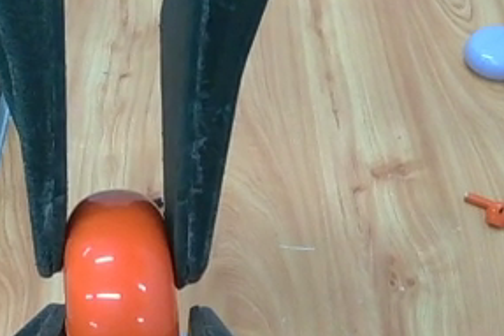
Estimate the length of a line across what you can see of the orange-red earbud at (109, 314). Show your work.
Physical size ≈ 1.8 cm
Endpoints: (68, 317), (176, 310)
Size in pixels = √((176 - 68)² + (317 - 310)²) = 108 px
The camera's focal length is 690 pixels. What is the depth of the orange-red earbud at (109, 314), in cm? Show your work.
Depth = focal length · physical size / size in pixels = 690 · 1.8 / 108 = 11.5 cm
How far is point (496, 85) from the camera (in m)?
0.52
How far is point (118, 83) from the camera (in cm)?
54.7
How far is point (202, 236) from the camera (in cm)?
12.3
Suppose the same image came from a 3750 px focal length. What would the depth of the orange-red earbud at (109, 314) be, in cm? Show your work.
Depth = focal length · physical size / size in pixels = 3750 · 1.8 / 108 = 62.5 cm
